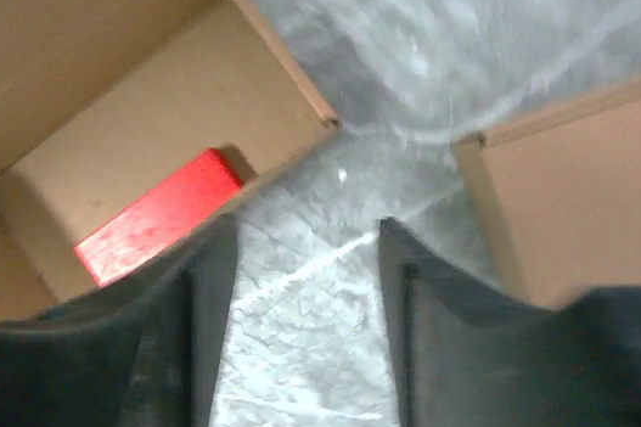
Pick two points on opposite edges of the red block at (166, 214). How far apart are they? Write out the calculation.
Real size: about 8.7 cm
Endpoints: (89, 271), (229, 168)
Size in pixels = sqrt((229 - 89)^2 + (271 - 168)^2) = 174 px
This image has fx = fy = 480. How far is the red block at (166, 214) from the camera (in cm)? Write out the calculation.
Distance from the camera = focal length * real size / size in pixels = 480 * 8.7 / 174 = 24.0 cm
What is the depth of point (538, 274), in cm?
17.7
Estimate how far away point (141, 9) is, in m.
0.210
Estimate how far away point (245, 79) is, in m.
0.246
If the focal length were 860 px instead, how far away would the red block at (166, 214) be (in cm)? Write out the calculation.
Distance from the camera = focal length * real size / size in pixels = 860 * 8.7 / 174 = 43.0 cm
